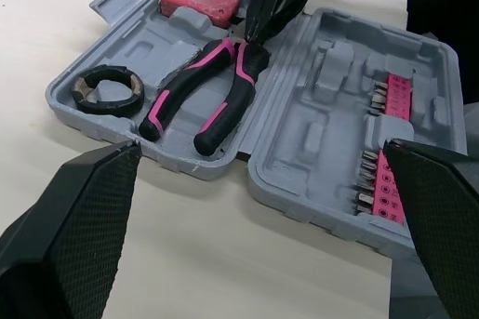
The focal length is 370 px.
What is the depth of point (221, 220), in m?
0.19
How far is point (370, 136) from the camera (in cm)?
22.2
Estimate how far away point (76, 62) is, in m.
0.24
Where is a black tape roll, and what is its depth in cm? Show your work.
Location: (121, 109)
Edges: (72, 88), (143, 93)
Size in the image = √((143 − 72)² + (93 − 88)²) = 71 px
Real size ≈ 4.4 cm
Distance = focal length × real size / size in the image = 370 × 4.4 / 71 = 22.9 cm
